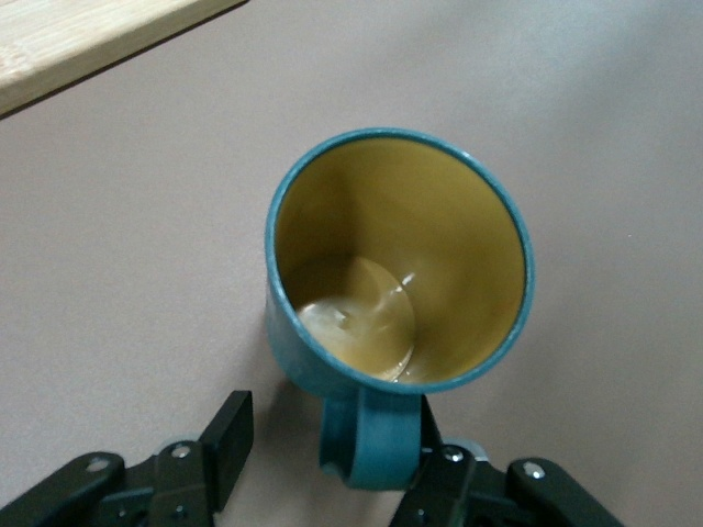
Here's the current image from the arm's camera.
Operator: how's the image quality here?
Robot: a bit soft and grainy
Operator: Work out which of pixel (674, 124) and pixel (190, 287) is closer to the camera.
Robot: I'd say pixel (190, 287).
Operator: How far off is pixel (606, 474) from whoever took this picture?
Robot: Approximately 211 mm.
Operator: Which sits in front relative to the camera, pixel (486, 116) or the cup seen at (397, 264)?
Robot: The cup seen at (397, 264) is closer.
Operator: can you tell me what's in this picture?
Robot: a blue mug with a yellowish inside sits on a plain greyish surface near two black gripper fingers, with the corner of something wooden at the top left.
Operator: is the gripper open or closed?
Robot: it's open, with its two black fingers spread apart.
Operator: From the camera's point of view, how much farther is pixel (631, 414) than pixel (473, 326)?
Robot: Estimated 75 mm.
